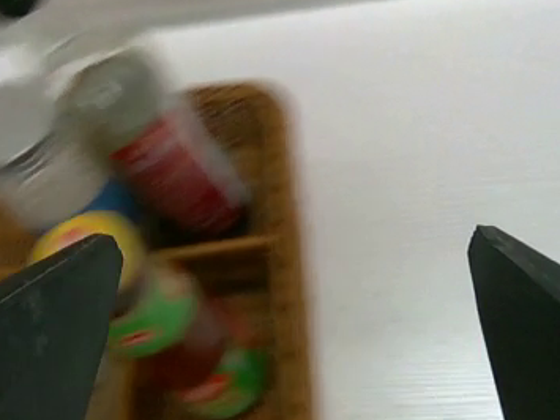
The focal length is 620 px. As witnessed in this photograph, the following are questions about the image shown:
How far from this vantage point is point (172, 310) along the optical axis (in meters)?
0.256

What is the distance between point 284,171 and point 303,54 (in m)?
0.152

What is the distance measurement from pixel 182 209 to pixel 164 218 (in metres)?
0.022

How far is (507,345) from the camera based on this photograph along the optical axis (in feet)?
0.396

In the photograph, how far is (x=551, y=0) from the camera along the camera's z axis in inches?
19.29

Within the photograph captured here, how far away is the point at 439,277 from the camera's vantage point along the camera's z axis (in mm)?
400

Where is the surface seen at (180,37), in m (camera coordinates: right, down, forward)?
(-0.089, -0.155, 0.553)

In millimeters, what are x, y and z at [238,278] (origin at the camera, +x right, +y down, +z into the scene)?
(-26, 44, 408)

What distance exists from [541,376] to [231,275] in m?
0.312

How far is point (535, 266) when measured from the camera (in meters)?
0.111

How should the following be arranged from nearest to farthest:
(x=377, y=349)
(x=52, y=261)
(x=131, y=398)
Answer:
(x=52, y=261), (x=131, y=398), (x=377, y=349)

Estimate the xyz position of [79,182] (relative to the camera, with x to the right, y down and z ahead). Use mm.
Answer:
(-109, -15, 343)

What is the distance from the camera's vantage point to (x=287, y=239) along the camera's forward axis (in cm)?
37.1

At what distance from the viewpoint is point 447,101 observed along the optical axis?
463mm

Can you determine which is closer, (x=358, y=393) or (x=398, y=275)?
(x=358, y=393)

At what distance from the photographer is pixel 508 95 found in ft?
1.491

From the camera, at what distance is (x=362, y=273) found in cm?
41.2

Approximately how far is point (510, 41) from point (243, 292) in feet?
0.946

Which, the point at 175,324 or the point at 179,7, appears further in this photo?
the point at 179,7

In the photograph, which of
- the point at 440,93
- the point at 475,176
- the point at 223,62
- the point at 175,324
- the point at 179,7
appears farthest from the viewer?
the point at 179,7

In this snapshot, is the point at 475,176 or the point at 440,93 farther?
the point at 440,93

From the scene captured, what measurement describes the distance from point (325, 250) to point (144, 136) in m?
0.170

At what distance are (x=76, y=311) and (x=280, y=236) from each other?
0.810 ft
